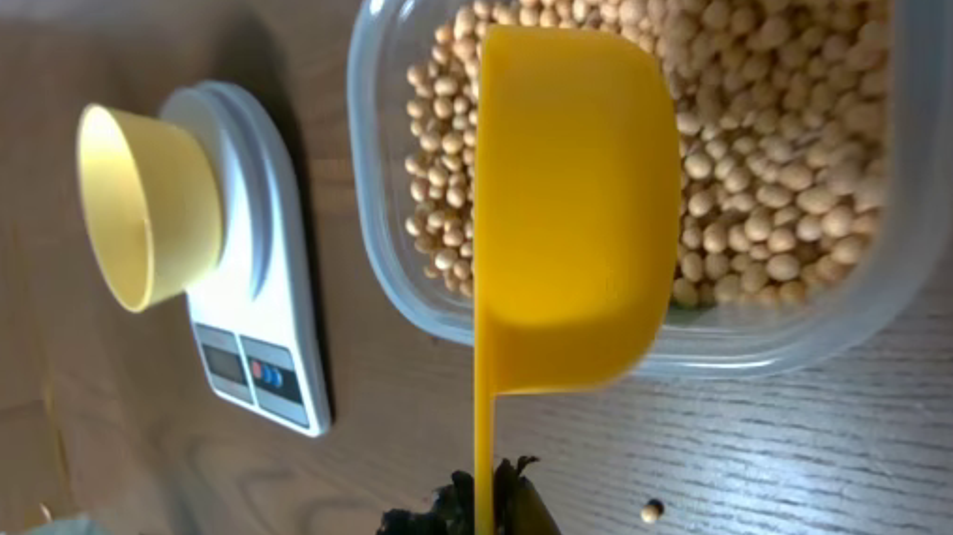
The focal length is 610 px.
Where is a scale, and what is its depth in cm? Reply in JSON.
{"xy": [252, 299], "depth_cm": 37.6}
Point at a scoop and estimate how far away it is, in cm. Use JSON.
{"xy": [576, 160], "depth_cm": 9.1}
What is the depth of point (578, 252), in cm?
9.1
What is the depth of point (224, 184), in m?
0.347
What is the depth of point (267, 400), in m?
0.415
